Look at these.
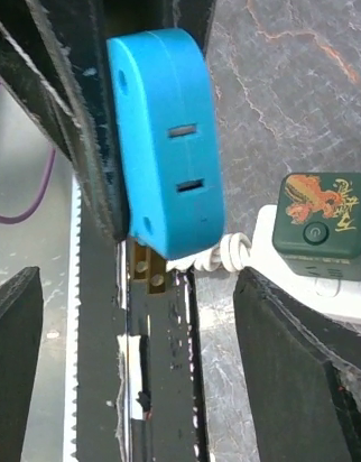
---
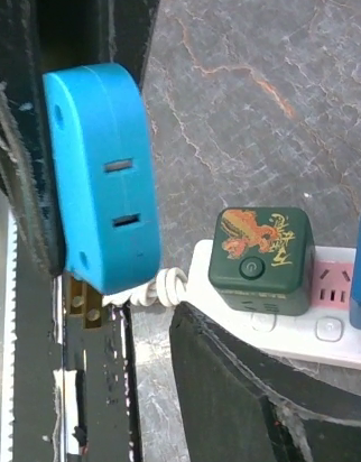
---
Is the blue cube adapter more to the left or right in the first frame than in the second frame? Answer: Right.
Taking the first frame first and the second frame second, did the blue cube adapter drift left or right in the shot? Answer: Left.
